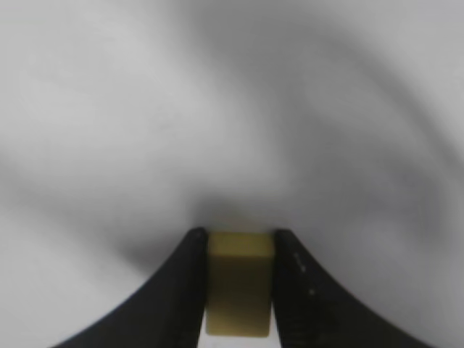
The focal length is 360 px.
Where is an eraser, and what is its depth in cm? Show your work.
Pixel: (238, 279)
Opposite edges: (208, 283), (271, 286)
Span in pixels = √((271 - 208)² + (286 - 283)²) = 63 px
Real span ≈ 1.9 cm
Depth = focal length · real span / span in pixels = 360 · 1.9 / 63 = 10.9 cm
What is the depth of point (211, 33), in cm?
9.5
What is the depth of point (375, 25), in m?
0.09
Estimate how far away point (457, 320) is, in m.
0.13
